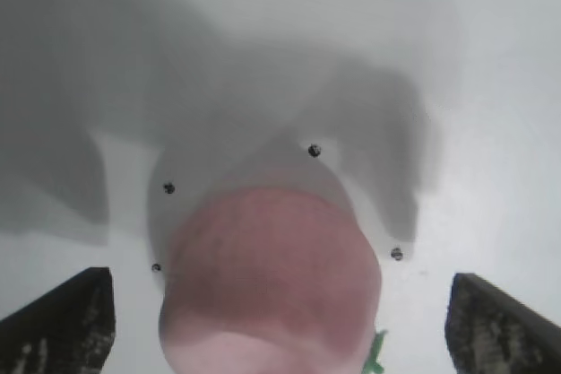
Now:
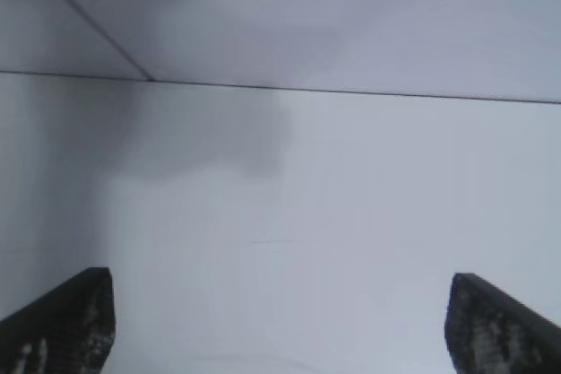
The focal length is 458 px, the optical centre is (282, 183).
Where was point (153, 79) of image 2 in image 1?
out of view
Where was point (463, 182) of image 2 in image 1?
out of view
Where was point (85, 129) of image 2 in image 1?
out of view
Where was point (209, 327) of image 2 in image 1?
out of view
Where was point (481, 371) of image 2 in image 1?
on the gripper
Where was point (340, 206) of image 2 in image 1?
out of view
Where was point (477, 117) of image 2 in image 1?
out of view
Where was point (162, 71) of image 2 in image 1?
out of view
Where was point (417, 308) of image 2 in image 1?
out of view
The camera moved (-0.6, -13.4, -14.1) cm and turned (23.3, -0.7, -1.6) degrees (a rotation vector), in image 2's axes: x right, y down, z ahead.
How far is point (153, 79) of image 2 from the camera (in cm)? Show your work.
Same point in image 1: out of view, so can't triangulate
Estimated depth ≈ 31.9 cm
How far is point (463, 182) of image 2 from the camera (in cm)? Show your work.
Same point in image 1: out of view, so can't triangulate
Estimated depth ≈ 30.1 cm
